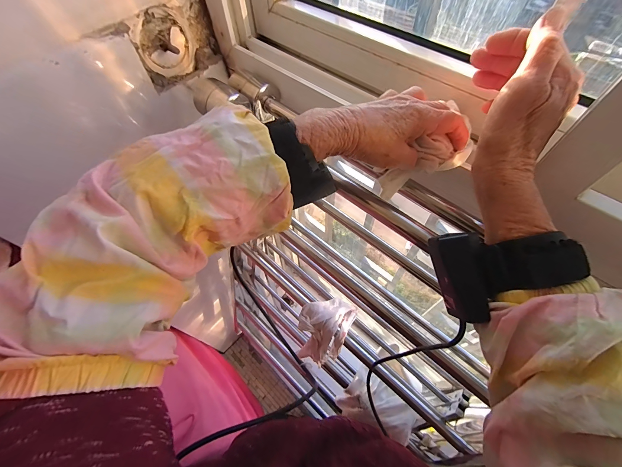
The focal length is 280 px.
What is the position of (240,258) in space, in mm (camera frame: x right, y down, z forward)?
(-173, 60, 679)

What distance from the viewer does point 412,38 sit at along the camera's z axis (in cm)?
32.5

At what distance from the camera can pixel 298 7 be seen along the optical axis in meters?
0.390

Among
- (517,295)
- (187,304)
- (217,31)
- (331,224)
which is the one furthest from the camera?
(331,224)

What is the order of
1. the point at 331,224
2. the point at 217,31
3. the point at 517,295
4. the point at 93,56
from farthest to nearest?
the point at 331,224 > the point at 217,31 > the point at 93,56 > the point at 517,295

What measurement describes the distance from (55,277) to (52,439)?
0.072 meters

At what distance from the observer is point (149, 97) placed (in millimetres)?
408

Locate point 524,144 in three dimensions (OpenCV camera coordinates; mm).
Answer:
(154, -64, 200)

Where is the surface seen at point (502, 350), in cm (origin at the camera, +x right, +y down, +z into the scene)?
(13.2, 8.1, 19.2)

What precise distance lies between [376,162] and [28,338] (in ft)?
0.813

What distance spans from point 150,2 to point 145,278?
1.315 ft

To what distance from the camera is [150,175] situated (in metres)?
0.167

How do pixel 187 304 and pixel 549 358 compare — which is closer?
pixel 549 358

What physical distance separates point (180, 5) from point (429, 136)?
39.3 centimetres

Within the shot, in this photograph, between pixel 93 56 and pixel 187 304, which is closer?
pixel 93 56

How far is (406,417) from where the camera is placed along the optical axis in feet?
1.660

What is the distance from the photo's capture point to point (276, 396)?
115.4 cm

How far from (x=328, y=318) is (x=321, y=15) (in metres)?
0.460

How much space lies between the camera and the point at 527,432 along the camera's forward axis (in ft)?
0.579

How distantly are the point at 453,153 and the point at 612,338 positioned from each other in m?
0.191

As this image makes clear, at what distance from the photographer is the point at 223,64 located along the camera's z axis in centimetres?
46.4

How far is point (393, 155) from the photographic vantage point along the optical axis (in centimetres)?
23.9

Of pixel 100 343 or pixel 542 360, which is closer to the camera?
pixel 100 343
